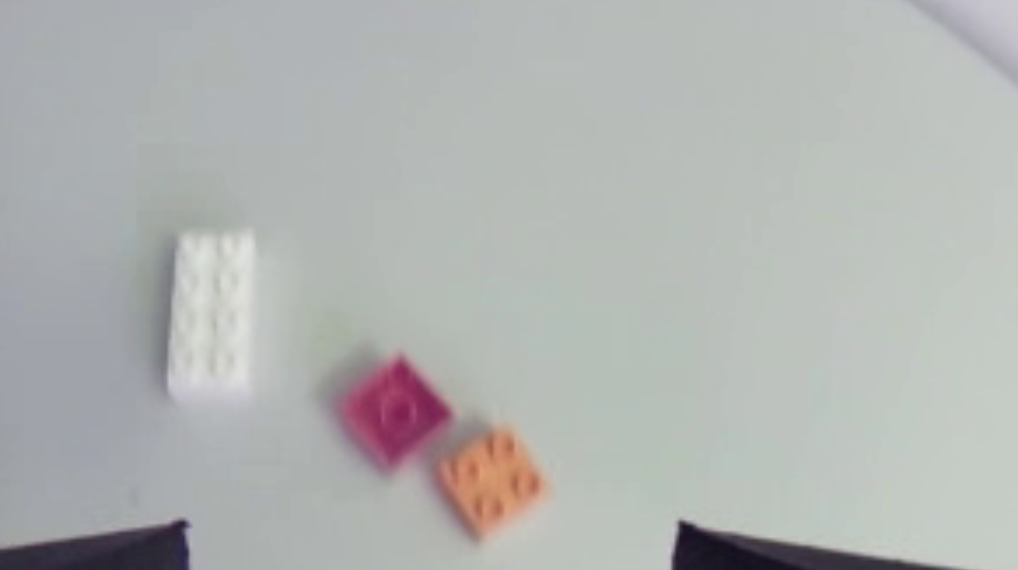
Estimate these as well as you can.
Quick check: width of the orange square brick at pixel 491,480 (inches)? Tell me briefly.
1.2 inches, roughly.
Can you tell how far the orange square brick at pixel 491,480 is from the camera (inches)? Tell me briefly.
About 11.2 inches.
